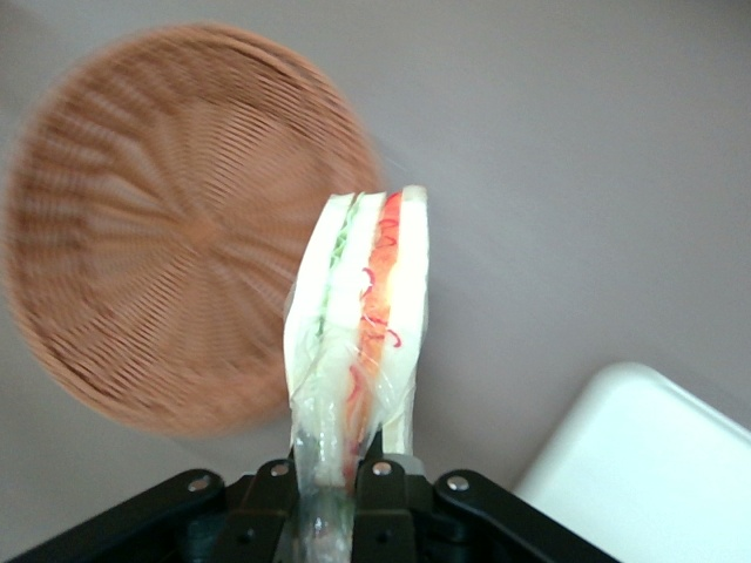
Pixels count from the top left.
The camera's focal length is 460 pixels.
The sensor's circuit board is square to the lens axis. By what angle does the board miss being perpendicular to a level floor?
83 deg.
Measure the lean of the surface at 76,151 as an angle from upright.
36 deg.
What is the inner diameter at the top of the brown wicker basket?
10.8 in.
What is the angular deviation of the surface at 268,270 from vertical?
87 deg.
